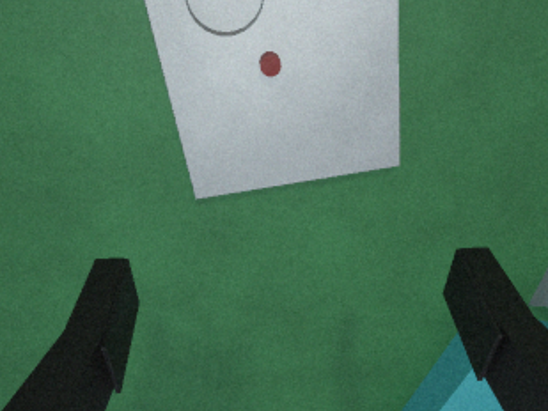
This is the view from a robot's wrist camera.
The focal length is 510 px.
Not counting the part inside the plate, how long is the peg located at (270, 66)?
Around 0.3 inches
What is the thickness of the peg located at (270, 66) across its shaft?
Around 0.4 inches
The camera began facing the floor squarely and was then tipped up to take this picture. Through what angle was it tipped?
Around 31°
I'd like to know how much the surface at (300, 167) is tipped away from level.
Around 0°
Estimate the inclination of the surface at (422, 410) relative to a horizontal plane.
Around 90°
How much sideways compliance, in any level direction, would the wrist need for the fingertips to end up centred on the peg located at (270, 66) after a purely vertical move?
Around 1.0 inches
